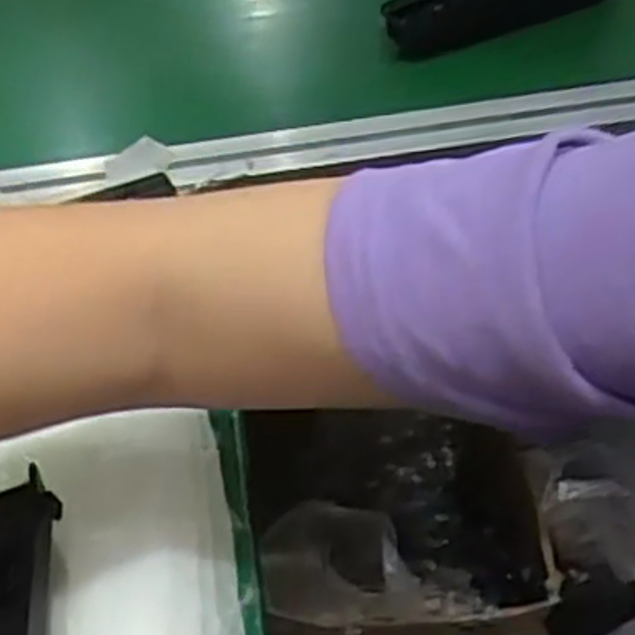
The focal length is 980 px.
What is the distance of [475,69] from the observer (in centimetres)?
60.2

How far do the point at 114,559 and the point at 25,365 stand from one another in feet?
0.44

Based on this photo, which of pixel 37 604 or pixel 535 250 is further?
pixel 37 604

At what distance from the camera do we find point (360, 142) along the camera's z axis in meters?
0.56

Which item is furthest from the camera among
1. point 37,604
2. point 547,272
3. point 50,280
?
point 37,604

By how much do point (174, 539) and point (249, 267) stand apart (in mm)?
149

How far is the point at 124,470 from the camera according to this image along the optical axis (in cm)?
41.8

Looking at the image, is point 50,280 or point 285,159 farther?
point 285,159

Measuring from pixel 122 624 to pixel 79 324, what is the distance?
0.455 ft

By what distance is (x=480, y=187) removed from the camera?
274 mm

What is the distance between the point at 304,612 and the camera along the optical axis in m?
0.99

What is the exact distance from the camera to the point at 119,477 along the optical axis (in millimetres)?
416

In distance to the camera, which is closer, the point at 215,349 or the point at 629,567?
the point at 215,349

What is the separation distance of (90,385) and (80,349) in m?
0.02

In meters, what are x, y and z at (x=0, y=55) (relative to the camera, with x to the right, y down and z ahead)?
(-0.359, -0.296, 1.069)

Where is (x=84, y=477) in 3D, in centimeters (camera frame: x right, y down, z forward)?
(-9.8, 6.7, 41.2)

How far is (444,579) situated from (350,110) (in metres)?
0.72

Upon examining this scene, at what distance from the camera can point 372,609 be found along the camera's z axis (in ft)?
3.23

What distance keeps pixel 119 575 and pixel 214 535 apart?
0.04 meters

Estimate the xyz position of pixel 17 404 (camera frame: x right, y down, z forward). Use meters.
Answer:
(-0.091, 0.026, 0.293)

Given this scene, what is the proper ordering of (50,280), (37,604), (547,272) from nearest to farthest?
(547,272) → (50,280) → (37,604)

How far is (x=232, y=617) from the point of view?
0.37m

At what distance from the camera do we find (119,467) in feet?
1.37
